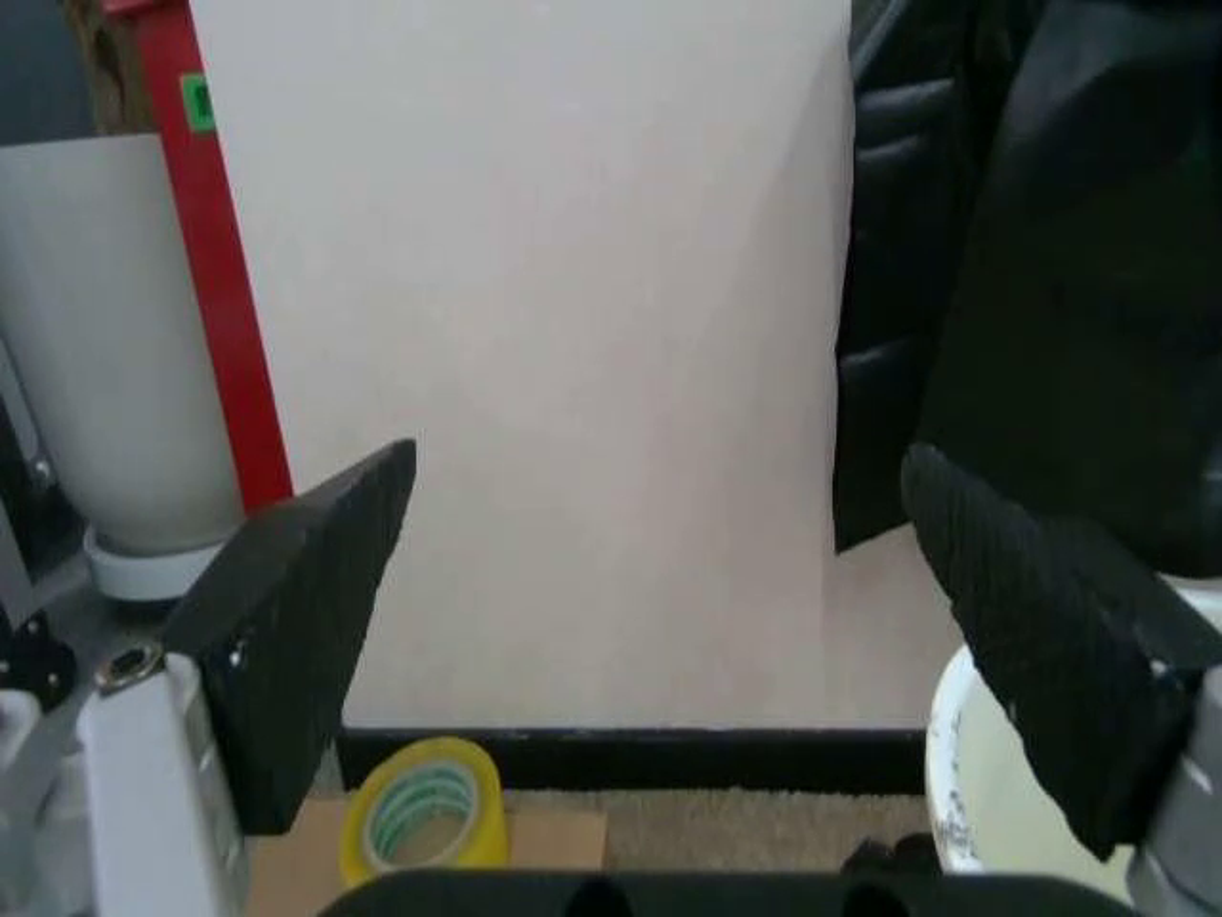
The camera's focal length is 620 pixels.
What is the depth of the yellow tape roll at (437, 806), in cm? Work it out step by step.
Physical size ≈ 12.5 cm
Endpoints: (346, 820), (501, 797)
Size in pixels = √((501 − 346)² + (820 − 797)²) = 157 px
Depth = focal length × physical size / size in pixels = 620 × 12.5 / 157 = 49.4 cm
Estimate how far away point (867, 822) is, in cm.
55.0
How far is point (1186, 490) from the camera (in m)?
0.418
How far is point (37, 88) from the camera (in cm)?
84.6
